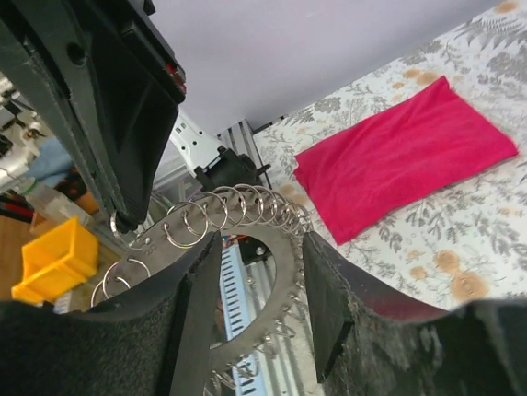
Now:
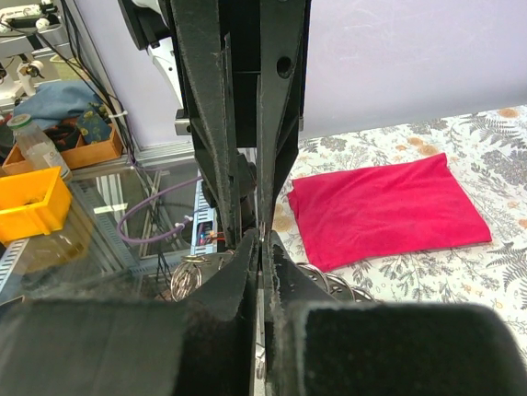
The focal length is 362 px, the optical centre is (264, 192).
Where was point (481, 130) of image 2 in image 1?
[480, 36]
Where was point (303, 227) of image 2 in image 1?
[316, 201]
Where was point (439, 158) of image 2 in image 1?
[439, 83]
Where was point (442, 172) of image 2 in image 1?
[447, 96]
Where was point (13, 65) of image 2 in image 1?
[15, 134]
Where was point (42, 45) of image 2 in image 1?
[21, 109]
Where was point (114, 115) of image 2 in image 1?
hidden
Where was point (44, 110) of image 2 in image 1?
[51, 166]
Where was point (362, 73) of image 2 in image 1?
[335, 22]
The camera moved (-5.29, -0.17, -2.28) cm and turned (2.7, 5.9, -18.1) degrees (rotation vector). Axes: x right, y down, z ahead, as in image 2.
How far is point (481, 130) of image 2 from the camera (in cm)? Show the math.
In image 1: (480, 36)
Lens distortion: small
Without the rotation = (480, 36) rotated by (-2.7, -5.9, 18.1) degrees = (462, 127)
Shift in x = 462 - 481 = -19 px
Pixels from centre = 462 - 264 = 198 px
Depth = (focal length · move right - pixels from centre · move ahead) / shift = (362 · (-5.29) - 198 · (-2.28)) / (-19) = (-1914.98 - (-451.44)) / (-19) = -1463.54 / (-19) = 77.0 cm
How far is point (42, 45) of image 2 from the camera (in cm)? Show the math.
In image 1: (21, 109)
Lens distortion: small
Without the rotation = (21, 109) rotated by (-2.7, -5.9, 18.1) degrees = (6, 40)
Shift in x = 6 - 42 = -36 px
Pixels from centre = 6 - 264 = -258 px
Depth = (focal length · move right - pixels from centre · move ahead) / shift = (362 · (-5.29) - (-258) · (-2.28)) / (-36) = (-1914.98 - 588.24) / (-36) = -2503.22 / (-36) = 69.5 cm
